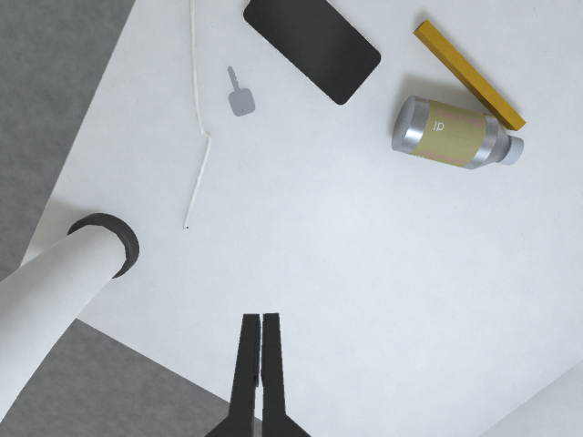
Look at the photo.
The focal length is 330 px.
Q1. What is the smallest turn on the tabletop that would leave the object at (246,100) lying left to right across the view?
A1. ~73 degrees

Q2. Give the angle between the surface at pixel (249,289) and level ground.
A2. ~0 degrees

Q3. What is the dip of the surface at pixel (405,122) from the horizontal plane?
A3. ~89 degrees

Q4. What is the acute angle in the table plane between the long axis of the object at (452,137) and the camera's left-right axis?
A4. ~14 degrees

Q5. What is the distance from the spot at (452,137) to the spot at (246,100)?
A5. ~0.221 m

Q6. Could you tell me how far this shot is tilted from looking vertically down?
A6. ~21 degrees

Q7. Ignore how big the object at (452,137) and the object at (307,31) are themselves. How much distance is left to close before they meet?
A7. ~0.045 m

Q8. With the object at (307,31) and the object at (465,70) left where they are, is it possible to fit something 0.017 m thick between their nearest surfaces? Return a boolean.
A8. True

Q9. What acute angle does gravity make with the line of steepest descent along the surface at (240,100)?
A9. ~90 degrees

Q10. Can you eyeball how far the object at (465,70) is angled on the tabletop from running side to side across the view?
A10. ~40 degrees

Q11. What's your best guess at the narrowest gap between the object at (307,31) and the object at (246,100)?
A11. ~0.043 m

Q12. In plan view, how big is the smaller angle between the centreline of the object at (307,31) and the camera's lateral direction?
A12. ~40 degrees

